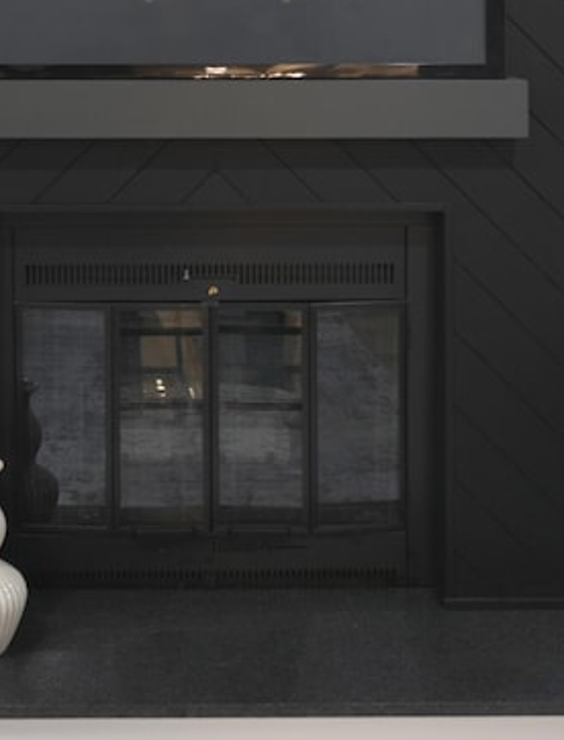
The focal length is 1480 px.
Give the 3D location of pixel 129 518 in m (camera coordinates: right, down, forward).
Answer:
(-0.36, 0.35, 3.56)

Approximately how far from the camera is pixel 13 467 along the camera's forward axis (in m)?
3.50

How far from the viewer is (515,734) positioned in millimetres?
3068

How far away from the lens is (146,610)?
11.3 feet

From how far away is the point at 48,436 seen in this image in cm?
352

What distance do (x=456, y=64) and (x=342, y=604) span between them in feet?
4.13

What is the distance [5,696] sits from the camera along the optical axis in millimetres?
2999

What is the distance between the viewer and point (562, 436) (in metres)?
3.46

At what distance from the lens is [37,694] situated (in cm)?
301

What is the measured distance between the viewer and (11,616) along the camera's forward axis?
314 centimetres

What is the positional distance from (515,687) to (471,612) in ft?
1.33

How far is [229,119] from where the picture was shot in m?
3.19

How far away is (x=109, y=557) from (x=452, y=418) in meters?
0.87

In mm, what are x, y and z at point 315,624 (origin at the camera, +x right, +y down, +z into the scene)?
(72, 558, 3375)

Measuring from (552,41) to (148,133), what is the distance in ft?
3.09

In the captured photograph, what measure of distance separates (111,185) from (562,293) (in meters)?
1.06

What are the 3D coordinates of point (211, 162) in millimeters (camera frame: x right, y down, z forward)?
(-159, -467, 3312)

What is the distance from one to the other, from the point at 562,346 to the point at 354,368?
484 millimetres
